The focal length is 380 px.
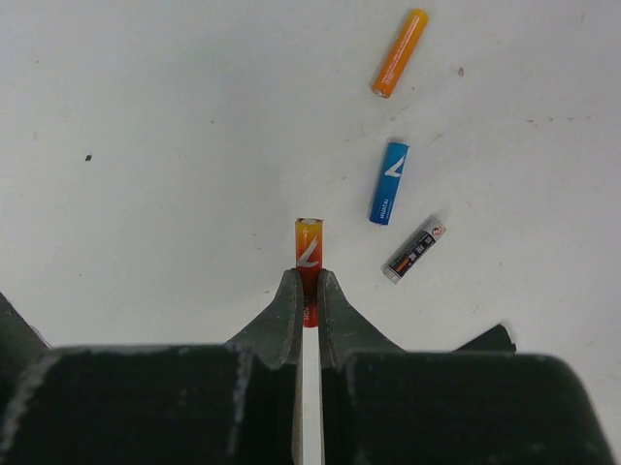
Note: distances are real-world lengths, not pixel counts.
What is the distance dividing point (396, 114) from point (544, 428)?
0.187 m

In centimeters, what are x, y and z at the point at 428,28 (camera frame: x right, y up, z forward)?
(5.8, 10.6, 19.3)

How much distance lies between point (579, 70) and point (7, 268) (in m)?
0.321

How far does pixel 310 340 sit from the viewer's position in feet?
0.324

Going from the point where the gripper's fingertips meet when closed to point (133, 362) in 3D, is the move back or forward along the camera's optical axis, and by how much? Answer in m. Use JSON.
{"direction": "back", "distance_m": 0.116}

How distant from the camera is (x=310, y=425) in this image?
0.227 meters

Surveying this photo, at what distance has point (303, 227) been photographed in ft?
0.453

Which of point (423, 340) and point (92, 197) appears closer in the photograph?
point (92, 197)

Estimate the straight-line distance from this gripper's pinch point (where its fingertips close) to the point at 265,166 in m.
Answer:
0.066

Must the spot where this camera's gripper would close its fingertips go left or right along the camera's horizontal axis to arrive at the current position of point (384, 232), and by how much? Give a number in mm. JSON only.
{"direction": "right", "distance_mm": 40}

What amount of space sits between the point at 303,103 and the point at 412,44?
61 mm

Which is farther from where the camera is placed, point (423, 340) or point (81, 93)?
point (423, 340)

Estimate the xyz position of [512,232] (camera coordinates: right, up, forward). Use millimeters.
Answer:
(125, 1, 238)

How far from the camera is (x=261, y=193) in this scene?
0.616 ft

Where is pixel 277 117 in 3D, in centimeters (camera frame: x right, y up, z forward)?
(-1.8, 5.6, 18.2)

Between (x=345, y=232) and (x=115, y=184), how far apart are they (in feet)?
0.373

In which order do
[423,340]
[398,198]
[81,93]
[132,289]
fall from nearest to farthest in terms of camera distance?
1. [81,93]
2. [132,289]
3. [398,198]
4. [423,340]

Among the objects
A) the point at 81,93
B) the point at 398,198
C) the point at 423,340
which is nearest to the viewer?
the point at 81,93

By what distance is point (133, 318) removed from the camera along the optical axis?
0.183 m

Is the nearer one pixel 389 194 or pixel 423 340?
pixel 389 194

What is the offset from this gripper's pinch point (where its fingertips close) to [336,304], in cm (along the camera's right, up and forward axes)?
(0.7, -0.2, -4.5)

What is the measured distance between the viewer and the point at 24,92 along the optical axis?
15.2 cm

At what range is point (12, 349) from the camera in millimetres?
174

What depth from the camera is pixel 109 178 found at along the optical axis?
0.167m

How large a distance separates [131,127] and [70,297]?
83 mm

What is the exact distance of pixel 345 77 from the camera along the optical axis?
0.612 feet

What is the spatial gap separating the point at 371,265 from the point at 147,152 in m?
0.128
